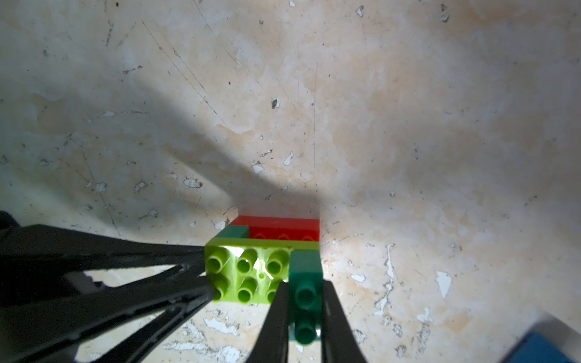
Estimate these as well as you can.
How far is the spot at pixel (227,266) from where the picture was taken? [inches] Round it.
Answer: The camera is 4 inches from the spot at pixel (227,266).
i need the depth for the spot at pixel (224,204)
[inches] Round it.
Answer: That's 6 inches.
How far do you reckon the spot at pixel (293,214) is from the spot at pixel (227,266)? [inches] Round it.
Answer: 2 inches
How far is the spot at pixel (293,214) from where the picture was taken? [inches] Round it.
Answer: That's 6 inches.
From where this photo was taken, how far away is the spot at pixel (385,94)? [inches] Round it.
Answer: It's 5 inches away.
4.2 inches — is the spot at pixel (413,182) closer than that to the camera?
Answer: no
